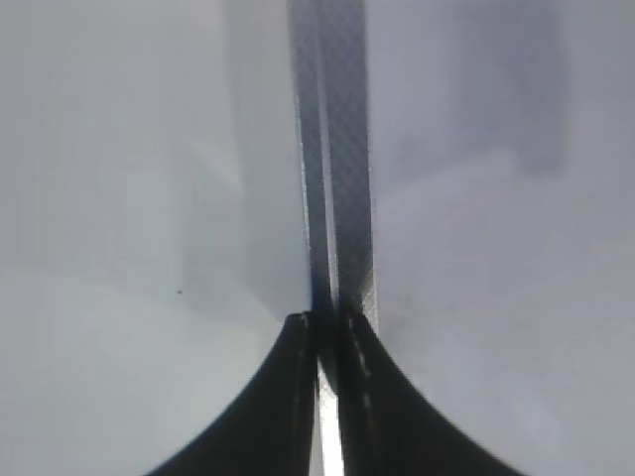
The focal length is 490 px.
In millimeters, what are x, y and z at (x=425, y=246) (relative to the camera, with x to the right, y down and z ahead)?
(26, 6, 116)

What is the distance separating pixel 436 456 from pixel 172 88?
0.09m

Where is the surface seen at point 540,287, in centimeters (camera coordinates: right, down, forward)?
(5.3, 1.6, 11.8)

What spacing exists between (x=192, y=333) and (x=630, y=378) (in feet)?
0.36

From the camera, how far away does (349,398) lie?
0.09m

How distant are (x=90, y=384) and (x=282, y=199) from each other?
69 millimetres

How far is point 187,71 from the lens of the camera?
0.357ft

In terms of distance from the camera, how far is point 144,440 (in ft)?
0.43

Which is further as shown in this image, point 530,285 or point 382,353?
point 530,285

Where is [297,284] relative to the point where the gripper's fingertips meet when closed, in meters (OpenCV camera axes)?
(-0.008, -0.020, 0.001)

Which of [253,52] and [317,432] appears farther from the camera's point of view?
[317,432]

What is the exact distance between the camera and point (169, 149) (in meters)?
0.11

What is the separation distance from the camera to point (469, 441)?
70mm

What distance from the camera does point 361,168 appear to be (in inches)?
4.50

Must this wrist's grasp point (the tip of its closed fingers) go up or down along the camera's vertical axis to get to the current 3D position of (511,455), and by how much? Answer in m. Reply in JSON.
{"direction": "down", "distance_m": 0.026}

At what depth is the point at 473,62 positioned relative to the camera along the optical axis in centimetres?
10.7

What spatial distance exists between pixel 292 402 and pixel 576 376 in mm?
82

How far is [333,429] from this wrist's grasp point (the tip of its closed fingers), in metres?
0.02

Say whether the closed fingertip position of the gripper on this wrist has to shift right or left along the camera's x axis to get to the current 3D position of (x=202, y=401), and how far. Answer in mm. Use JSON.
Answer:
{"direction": "left", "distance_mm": 32}

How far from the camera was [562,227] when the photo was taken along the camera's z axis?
0.377ft

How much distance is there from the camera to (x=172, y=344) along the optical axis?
0.406 ft

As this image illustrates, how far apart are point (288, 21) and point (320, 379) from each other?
87 millimetres

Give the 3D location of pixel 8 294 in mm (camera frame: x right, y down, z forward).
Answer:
(-75, 18, 120)

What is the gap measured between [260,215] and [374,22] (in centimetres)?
5.1

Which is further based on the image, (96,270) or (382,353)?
(96,270)
